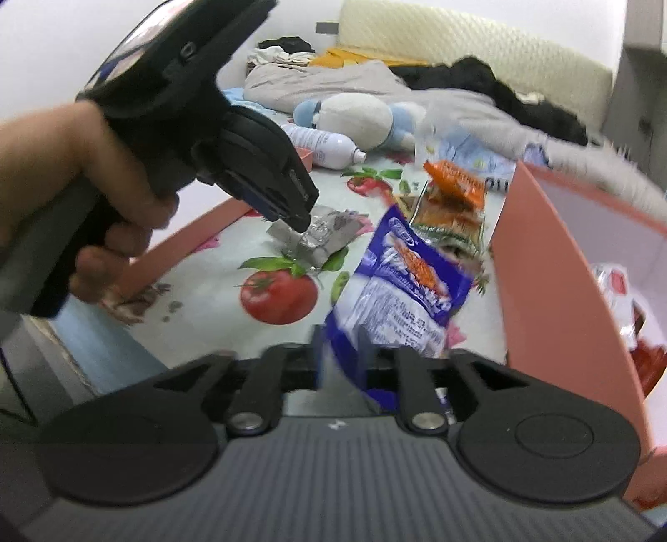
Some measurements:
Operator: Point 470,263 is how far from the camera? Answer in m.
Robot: 0.335 m
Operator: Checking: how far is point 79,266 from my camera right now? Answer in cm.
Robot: 10.6 cm
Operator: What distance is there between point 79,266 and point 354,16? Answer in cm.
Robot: 216.5 cm
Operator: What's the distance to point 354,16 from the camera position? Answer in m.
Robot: 1.567 m
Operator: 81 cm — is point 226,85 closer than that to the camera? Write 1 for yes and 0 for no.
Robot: 0
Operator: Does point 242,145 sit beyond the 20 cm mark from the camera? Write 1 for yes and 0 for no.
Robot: 0
